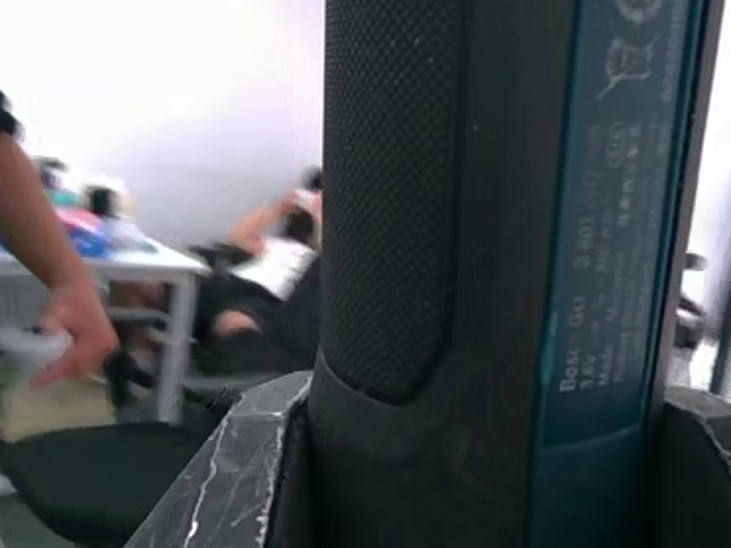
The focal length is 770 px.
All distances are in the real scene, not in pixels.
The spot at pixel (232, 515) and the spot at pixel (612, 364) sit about 0.04 m from each other.
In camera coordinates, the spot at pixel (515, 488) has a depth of 0.07 m.
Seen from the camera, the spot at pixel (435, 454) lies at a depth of 0.07 m.
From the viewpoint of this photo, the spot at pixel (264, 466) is 0.07 m away.
